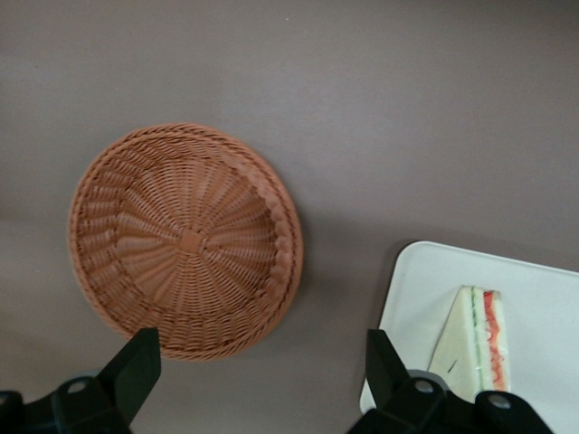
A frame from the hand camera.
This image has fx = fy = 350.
1. Could you estimate how far the reddish-brown wicker basket near (185, 240) is from the camera?
464mm
2. Estimate the camera's range to the cream tray near (544, 288).
443mm
3. Would the sandwich near (474, 344) be more than 1000mm from the camera in this shot?
no
4. how far away is the cream tray near (544, 288) from pixel (96, 245)
578mm
5. What's the camera's distance to pixel (386, 346)?
129mm
6. Camera-to-pixel (475, 51) range?
409mm
7. Pixel (386, 309) — depth?
458mm
8. camera to pixel (99, 164) distance pls
412mm
